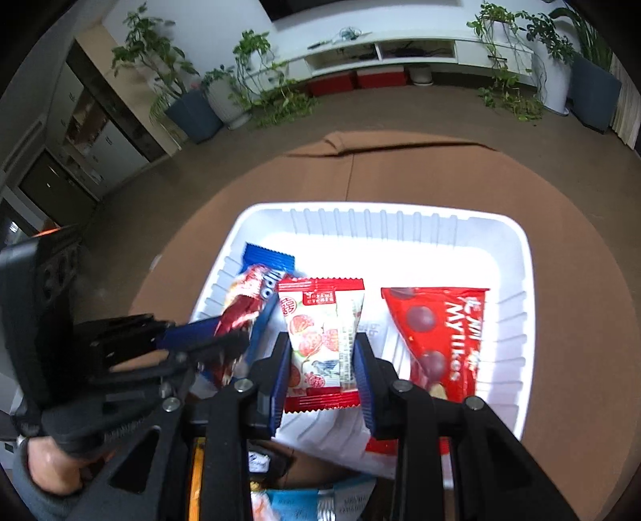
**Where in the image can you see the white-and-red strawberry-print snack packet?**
[321, 340]

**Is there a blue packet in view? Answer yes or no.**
Yes.

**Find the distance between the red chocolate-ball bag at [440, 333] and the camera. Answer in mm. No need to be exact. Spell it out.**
One hundred twenty-six millimetres.

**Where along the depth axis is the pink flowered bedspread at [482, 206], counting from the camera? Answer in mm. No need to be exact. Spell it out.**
Not in view.

